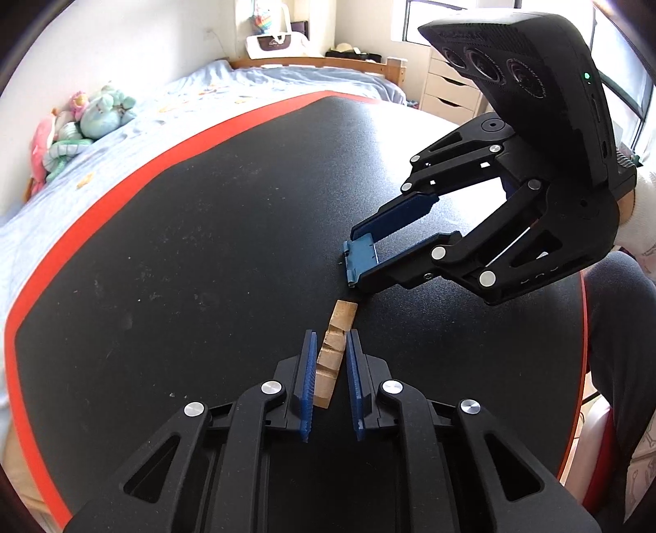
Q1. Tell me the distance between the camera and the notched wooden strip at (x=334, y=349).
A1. Maybe 0.128 m.

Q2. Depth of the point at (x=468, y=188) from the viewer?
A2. About 0.233 m from the camera.

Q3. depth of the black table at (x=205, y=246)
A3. Looks like 0.171 m.

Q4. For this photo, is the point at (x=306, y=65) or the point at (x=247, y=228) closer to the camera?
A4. The point at (x=247, y=228), it seems.

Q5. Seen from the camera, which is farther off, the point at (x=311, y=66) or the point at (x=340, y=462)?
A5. The point at (x=311, y=66) sits farther back.

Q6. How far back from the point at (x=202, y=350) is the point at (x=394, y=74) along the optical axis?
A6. I'd say 0.549 m.

